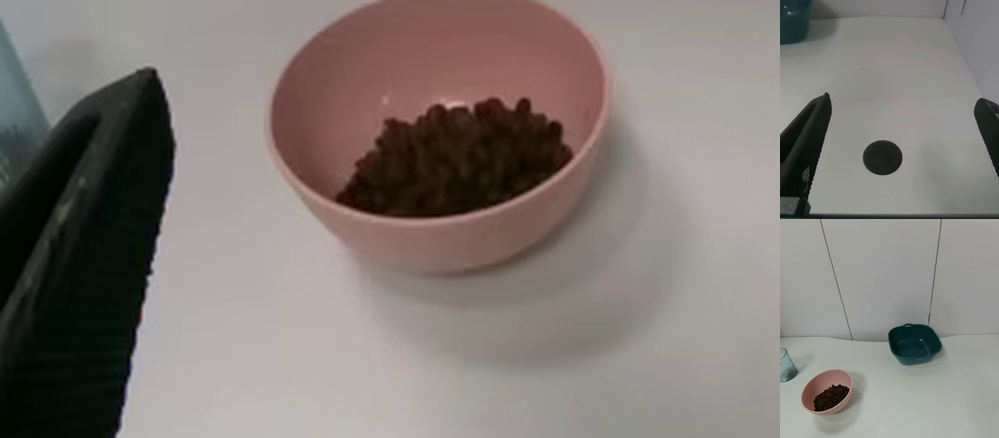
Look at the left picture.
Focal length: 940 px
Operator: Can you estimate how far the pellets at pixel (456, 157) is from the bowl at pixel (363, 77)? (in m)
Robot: About 0.069 m, straight-line.
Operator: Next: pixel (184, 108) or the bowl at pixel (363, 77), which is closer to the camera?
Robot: The bowl at pixel (363, 77) is closer to the camera.
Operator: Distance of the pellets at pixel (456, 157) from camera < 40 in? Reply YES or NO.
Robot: YES.
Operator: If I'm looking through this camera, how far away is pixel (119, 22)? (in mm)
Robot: The camera is 580 mm from pixel (119, 22).
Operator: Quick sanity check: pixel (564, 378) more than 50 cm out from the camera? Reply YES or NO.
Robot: NO.
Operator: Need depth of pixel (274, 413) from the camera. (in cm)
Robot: About 38.9 cm.
